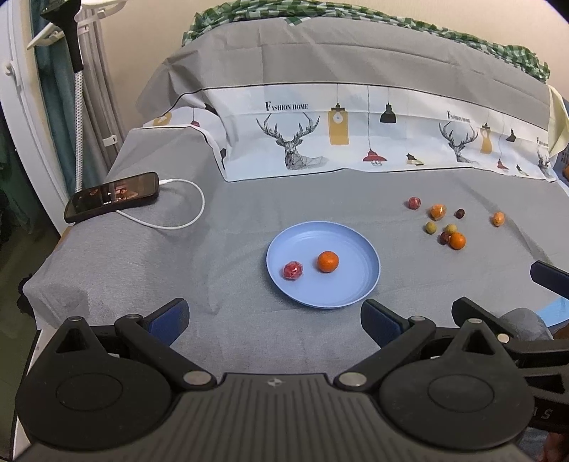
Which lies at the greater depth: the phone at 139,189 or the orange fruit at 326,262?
The more distant is the orange fruit.
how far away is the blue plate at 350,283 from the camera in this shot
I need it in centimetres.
Depth: 43.0 centimetres.
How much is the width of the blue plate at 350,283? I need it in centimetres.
roughly 19.8 centimetres
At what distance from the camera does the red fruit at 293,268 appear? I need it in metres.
The depth is 0.428 metres.
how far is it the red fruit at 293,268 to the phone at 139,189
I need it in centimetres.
My estimate is 27.4 centimetres.
